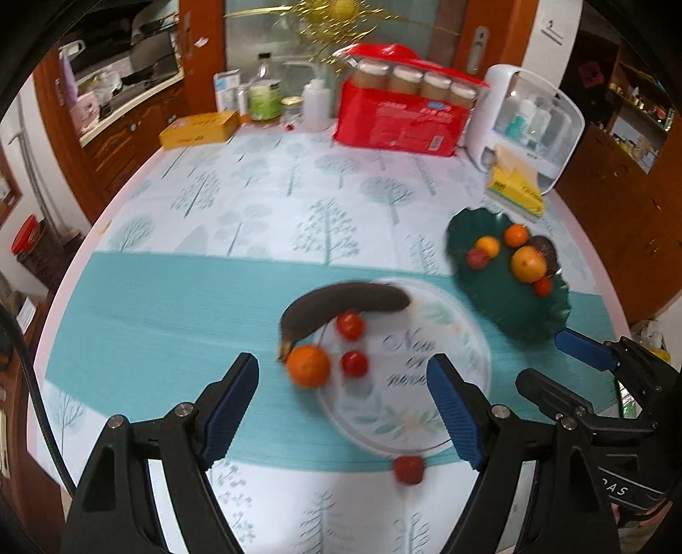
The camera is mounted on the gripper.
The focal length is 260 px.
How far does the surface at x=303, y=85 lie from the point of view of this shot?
47.2 cm
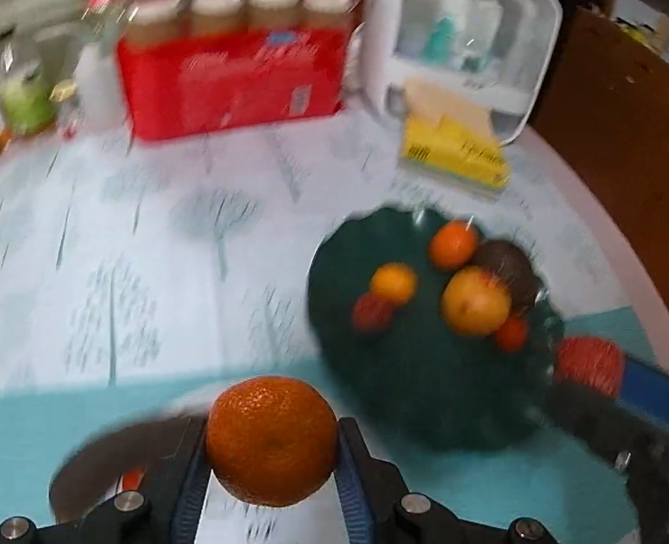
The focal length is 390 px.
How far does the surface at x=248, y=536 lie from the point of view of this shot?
19.8 cm
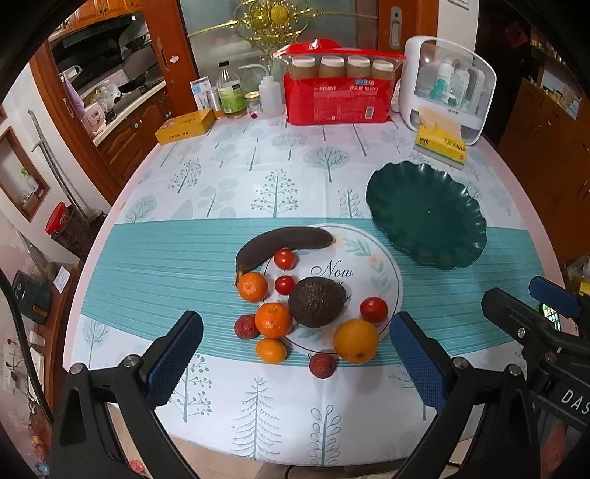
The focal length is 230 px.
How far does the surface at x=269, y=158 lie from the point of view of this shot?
46.6 cm
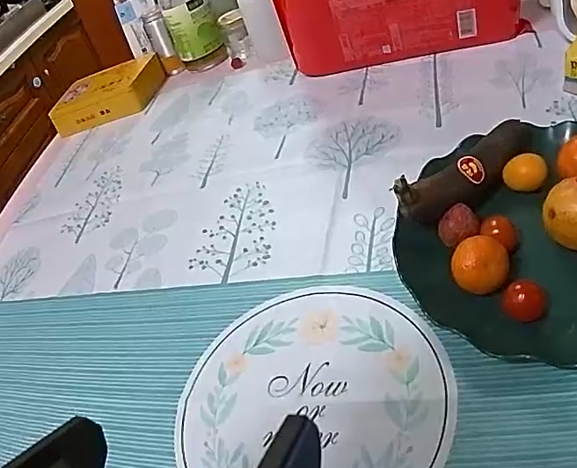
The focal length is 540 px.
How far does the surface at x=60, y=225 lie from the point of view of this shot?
63.3 cm
